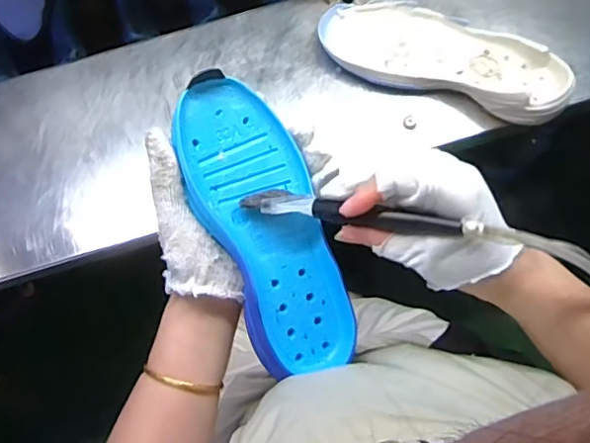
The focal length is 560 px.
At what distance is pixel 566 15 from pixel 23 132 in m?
0.68

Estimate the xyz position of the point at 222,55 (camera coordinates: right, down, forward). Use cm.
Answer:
(-8.7, -19.8, 67.0)

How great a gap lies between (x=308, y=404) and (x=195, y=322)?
0.11 m

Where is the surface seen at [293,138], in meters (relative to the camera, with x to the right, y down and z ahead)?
(-0.002, -0.062, 0.420)

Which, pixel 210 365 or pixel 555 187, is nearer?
pixel 210 365

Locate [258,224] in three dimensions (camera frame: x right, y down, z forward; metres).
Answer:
(-0.027, 0.003, 0.413)

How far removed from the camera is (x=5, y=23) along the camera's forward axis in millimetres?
714

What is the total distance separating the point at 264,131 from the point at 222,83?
46 millimetres

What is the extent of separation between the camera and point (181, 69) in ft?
2.21

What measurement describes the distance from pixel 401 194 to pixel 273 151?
11.6 cm

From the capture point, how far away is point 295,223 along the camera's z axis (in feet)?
1.39

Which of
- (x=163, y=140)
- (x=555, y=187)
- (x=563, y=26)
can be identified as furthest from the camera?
(x=555, y=187)

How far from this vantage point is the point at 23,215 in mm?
631

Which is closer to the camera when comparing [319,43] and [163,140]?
[163,140]

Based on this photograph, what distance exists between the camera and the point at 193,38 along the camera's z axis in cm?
68.4

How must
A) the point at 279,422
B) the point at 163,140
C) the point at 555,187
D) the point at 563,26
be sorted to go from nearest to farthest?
the point at 279,422 → the point at 163,140 → the point at 563,26 → the point at 555,187

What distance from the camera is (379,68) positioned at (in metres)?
0.66

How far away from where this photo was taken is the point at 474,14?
27.45 inches

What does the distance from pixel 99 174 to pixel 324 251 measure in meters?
0.35

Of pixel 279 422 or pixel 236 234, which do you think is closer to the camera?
pixel 279 422

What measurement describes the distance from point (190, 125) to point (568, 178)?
3.765 feet

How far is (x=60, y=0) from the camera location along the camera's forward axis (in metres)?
0.73

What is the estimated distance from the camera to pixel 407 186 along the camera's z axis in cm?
34.4
